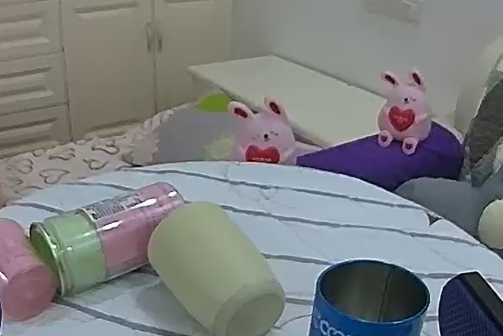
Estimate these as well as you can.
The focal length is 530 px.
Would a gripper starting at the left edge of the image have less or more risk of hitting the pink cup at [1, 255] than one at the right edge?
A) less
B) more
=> B
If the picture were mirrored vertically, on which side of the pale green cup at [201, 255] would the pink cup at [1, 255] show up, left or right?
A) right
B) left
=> B
